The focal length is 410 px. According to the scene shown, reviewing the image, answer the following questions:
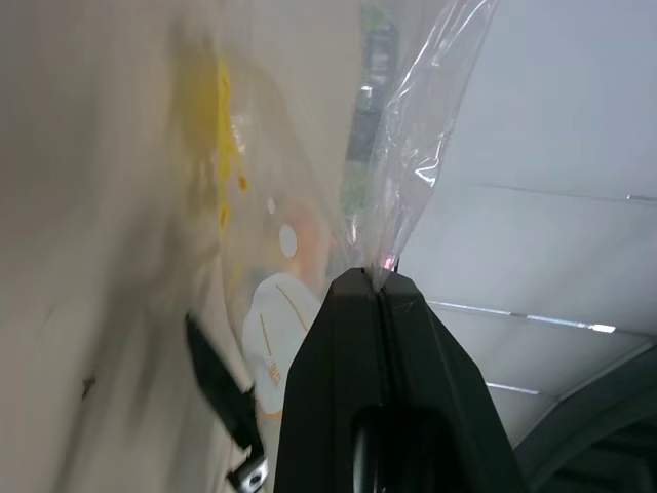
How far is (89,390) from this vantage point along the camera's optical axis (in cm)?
13.3

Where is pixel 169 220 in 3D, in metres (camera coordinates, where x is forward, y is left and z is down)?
(0.168, 0.067, -0.013)

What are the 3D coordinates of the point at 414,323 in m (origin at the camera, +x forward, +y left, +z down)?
(0.069, -0.014, 0.012)

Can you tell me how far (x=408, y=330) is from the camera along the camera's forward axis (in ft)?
0.222

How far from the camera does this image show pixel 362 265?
0.091 metres

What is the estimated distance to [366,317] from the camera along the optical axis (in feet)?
0.238

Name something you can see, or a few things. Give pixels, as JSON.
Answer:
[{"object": "film", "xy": [420, 135]}]

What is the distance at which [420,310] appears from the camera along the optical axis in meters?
0.073

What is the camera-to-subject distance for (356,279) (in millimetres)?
86

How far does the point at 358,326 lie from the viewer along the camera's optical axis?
70mm

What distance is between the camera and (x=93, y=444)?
0.455 ft
